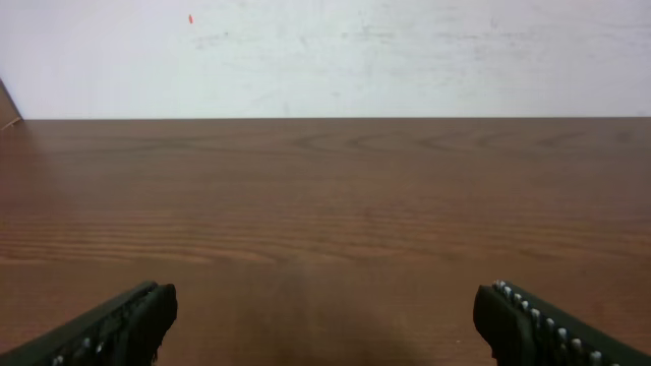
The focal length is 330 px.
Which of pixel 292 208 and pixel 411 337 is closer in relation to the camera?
pixel 411 337

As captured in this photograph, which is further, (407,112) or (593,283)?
(407,112)

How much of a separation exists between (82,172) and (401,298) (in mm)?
447

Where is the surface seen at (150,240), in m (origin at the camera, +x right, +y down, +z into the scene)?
(-0.184, 0.059, 0.339)

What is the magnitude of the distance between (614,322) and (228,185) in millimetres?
407

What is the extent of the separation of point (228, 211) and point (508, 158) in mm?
399

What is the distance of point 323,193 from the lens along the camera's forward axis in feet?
1.341

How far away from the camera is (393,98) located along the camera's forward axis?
1.918 feet

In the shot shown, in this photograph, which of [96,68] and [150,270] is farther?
[96,68]

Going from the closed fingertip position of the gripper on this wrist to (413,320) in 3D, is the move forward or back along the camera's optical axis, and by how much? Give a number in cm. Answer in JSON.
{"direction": "forward", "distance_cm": 16.9}

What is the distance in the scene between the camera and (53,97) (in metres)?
0.572

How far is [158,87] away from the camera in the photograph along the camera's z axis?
1.864 feet

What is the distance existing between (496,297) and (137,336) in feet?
0.308

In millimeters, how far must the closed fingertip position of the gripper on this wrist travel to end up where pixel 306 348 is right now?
175

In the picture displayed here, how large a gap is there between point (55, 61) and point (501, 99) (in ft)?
2.513

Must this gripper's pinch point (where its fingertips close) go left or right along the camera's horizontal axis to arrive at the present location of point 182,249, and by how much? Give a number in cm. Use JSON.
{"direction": "left", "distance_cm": 14.4}

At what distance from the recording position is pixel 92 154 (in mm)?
492

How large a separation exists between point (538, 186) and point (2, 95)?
2.769 ft

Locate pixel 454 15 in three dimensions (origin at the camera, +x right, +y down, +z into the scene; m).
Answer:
(0.198, -0.263, 0.514)

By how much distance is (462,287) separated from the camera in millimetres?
291

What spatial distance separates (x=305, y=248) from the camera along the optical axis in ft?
1.087

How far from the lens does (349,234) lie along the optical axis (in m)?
0.349

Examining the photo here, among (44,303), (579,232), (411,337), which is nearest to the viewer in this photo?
(411,337)

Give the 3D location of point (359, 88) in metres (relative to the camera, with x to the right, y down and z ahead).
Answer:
(0.055, -0.165, 0.575)

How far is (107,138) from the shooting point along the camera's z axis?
1.755ft

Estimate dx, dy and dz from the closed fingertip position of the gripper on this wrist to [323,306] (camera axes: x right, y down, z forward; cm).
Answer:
(-0.2, 6.9, 18.0)

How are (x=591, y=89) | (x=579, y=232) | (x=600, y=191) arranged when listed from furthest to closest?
(x=591, y=89), (x=600, y=191), (x=579, y=232)
